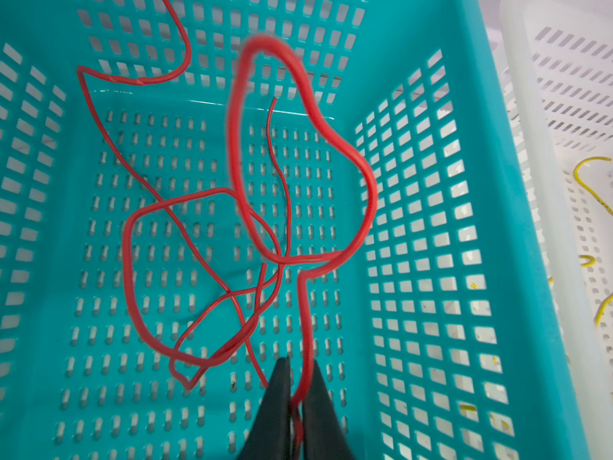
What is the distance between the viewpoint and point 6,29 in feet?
0.41

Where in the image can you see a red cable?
(370,199)

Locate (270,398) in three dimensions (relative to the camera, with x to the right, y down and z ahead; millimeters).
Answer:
(-10, 44, 73)

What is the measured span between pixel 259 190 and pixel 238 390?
12.5cm

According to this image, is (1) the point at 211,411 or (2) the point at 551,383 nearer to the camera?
(2) the point at 551,383

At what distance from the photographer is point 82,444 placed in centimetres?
13.7

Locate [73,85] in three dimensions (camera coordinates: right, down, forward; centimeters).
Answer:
(-15.1, -8.8, 16.2)

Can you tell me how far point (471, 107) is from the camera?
0.12m

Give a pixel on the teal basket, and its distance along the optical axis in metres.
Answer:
(495, 199), 0.114 metres

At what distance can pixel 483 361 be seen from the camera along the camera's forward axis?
11.6cm

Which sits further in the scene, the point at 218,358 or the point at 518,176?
the point at 218,358

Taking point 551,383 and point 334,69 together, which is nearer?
point 551,383

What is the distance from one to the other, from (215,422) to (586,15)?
33.3cm

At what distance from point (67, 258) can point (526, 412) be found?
0.24 metres

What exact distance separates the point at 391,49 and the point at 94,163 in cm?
20.6

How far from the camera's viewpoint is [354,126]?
0.21 metres

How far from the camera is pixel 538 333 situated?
100 mm

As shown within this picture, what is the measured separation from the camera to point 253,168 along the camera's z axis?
0.20 metres

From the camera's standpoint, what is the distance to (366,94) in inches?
7.54
